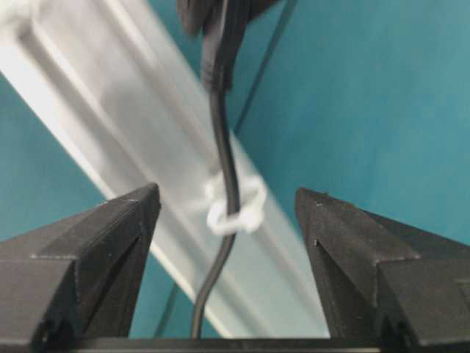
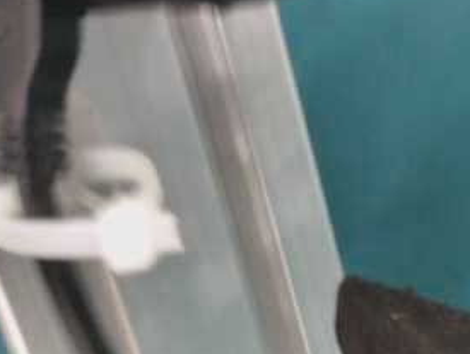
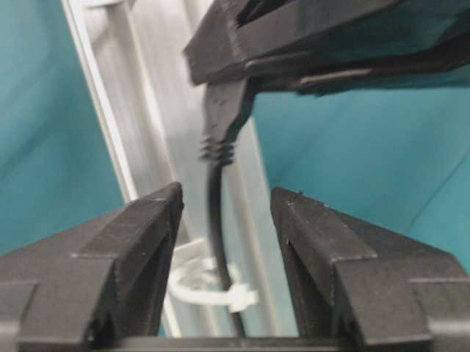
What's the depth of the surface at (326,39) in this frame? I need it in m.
0.099 metres

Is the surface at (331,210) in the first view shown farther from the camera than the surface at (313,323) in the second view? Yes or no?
no

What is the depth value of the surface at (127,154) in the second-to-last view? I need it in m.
0.168 metres

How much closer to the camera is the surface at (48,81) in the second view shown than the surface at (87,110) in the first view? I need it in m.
0.053 metres

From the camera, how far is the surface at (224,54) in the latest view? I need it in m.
0.127 metres

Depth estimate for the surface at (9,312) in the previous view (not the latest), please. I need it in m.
0.195 metres

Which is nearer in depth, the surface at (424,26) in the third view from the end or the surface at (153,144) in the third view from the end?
the surface at (153,144) in the third view from the end

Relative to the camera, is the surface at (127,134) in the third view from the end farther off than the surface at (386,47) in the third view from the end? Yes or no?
no

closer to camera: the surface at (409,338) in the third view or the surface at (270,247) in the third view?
the surface at (409,338) in the third view

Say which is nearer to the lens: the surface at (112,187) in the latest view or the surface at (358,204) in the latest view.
the surface at (112,187) in the latest view

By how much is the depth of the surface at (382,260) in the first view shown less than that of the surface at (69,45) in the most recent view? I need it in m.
0.105 metres

